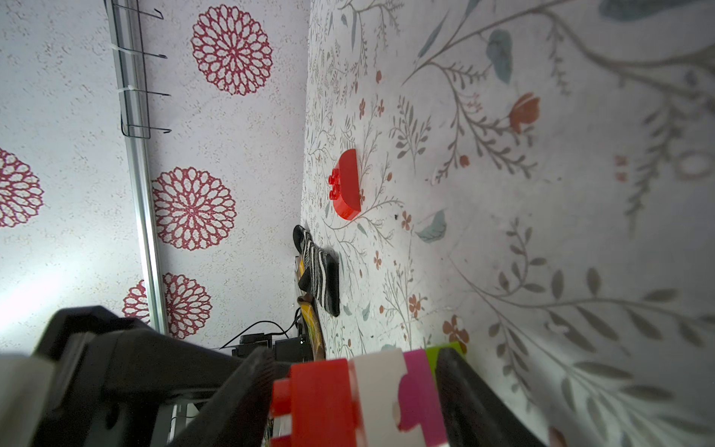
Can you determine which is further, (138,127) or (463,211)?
(138,127)

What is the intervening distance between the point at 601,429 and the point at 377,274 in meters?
0.151

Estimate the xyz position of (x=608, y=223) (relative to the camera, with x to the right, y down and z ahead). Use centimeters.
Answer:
(6.8, 0.0, 6.9)

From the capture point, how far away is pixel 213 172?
2.149 ft

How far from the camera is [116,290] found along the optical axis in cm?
67.4

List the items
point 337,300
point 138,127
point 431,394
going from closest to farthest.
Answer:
point 431,394 < point 337,300 < point 138,127

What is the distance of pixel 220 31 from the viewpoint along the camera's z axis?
0.569m

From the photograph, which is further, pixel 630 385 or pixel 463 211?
pixel 463 211

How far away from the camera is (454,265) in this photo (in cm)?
12.6

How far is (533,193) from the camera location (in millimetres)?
89

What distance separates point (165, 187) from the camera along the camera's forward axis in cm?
63.1

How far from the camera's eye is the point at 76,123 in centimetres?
53.8

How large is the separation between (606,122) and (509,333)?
71 millimetres

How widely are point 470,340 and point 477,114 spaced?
9.4cm

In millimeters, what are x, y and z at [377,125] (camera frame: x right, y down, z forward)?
(17, -77, 212)

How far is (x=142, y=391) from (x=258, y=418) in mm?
46

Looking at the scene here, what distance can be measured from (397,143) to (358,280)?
0.133m

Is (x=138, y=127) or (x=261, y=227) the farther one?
(x=261, y=227)

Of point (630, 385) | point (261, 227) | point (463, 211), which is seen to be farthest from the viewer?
point (261, 227)

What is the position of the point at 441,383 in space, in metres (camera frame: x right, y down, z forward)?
(0.031, 0.055, 0.094)

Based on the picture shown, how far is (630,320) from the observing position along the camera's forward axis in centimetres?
6.6

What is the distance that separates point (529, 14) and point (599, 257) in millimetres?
80

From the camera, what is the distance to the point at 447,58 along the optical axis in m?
0.130
